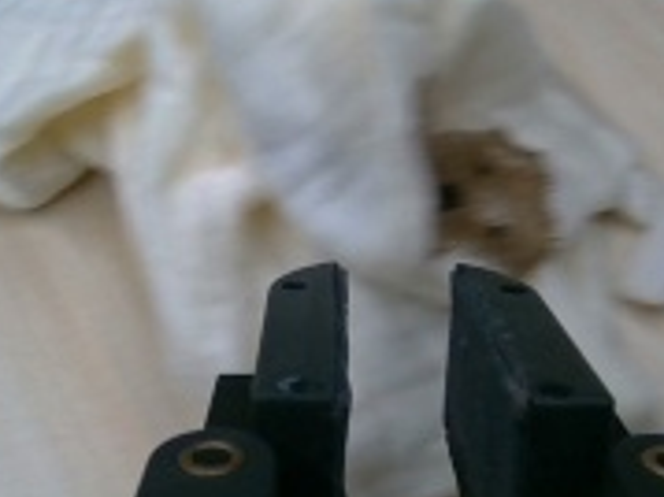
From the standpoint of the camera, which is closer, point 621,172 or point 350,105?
point 350,105

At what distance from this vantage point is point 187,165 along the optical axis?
0.140m

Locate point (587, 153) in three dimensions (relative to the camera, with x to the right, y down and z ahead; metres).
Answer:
(0.053, -0.020, 0.169)

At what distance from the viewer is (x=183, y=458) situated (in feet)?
0.225

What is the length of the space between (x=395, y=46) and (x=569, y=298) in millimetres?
67

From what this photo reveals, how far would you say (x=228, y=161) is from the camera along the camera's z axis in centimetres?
13.6

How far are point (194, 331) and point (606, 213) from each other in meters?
0.089

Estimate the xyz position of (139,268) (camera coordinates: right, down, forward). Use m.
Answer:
(-0.040, 0.004, 0.166)

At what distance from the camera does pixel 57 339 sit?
15.8 centimetres

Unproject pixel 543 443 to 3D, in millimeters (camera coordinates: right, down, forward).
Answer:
(18, 17, 70)

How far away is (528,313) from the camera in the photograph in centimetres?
8.7

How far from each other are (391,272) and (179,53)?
0.191 ft

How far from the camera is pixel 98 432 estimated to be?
14.7 centimetres

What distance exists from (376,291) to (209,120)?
1.70 inches

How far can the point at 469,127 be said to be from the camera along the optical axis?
158 millimetres

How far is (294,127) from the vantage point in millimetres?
117

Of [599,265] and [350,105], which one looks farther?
[599,265]

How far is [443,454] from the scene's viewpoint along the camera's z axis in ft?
0.388

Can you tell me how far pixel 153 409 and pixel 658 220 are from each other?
0.353ft

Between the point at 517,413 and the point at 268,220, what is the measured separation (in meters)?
0.071
